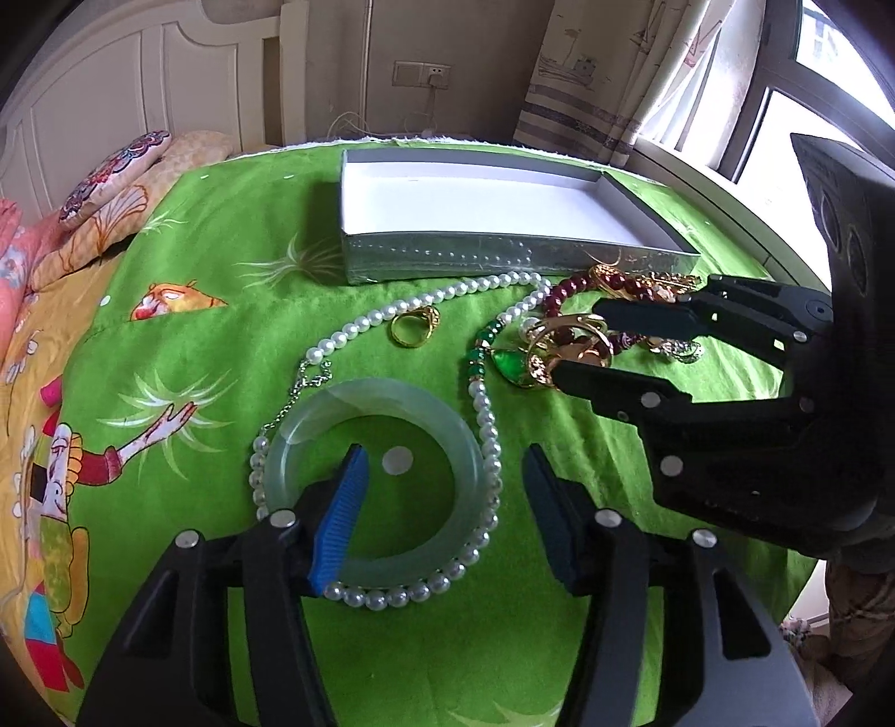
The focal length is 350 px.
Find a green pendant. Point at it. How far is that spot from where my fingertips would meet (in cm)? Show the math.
Where the fingertips would meet: pixel (445, 458), depth ≈ 13.1 cm
Green pendant: pixel (510, 362), depth ≈ 16.1 cm
Ahead = object depth - fingertip depth = 16.1 - 13.1 = 3.0 cm
Right of the fingertips ≈ 3.1 cm
Down from the fingertips ≈ -3.8 cm
Total distance = √(ahead² + right² + down²) = √(3.0² + 3.1² + (-3.8)²) = 5.7 cm
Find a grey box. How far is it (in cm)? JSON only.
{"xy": [420, 213], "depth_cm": 24.2}
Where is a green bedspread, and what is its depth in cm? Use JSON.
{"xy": [250, 228], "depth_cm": 21.4}
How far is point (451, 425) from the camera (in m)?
0.130
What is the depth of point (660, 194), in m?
0.432
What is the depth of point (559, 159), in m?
0.426
